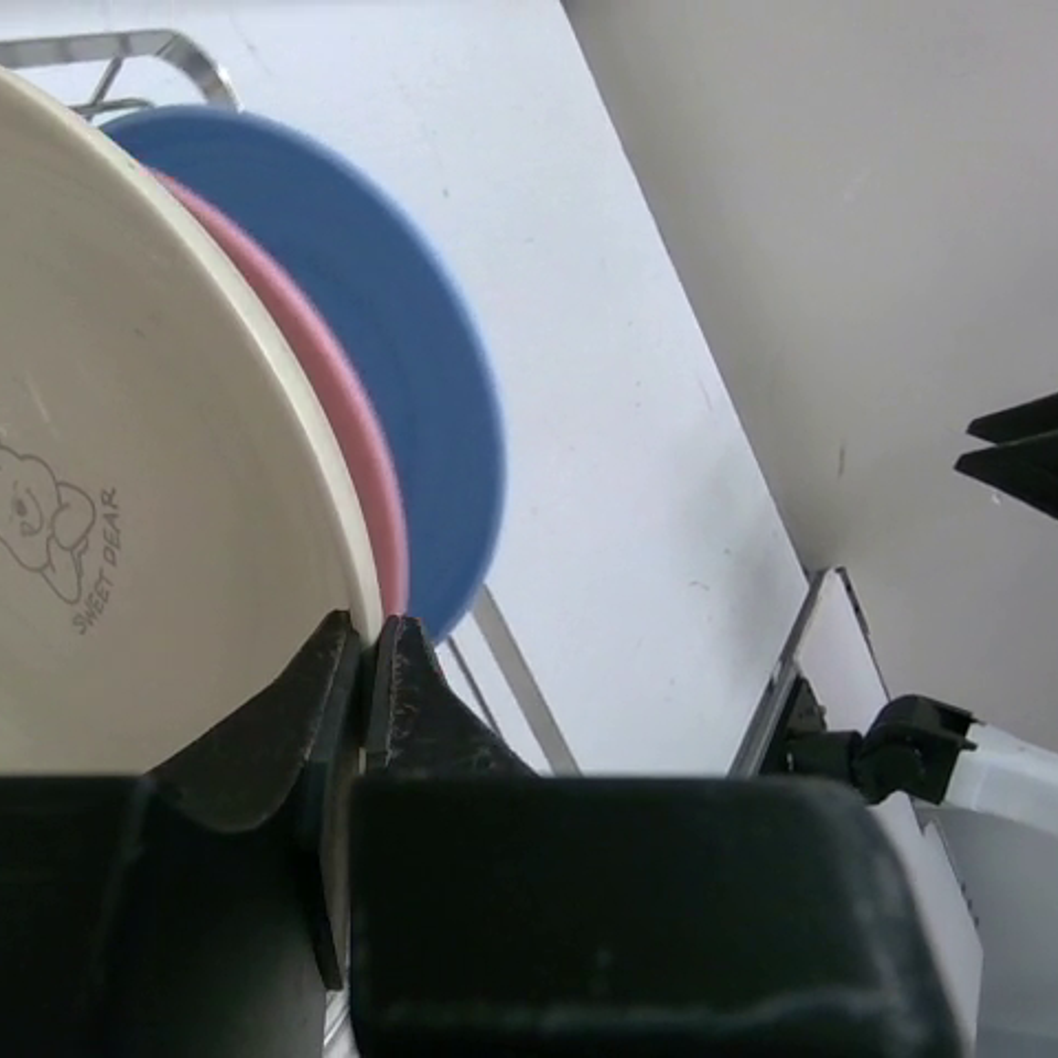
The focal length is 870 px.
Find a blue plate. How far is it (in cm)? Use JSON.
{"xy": [340, 236], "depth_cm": 24.8}
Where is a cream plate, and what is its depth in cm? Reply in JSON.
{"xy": [40, 441], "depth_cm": 17.7}
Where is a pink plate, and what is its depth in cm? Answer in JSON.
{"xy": [344, 402], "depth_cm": 19.7}
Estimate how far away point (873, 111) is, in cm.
79.6
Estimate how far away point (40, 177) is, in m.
0.149
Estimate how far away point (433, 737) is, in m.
0.090
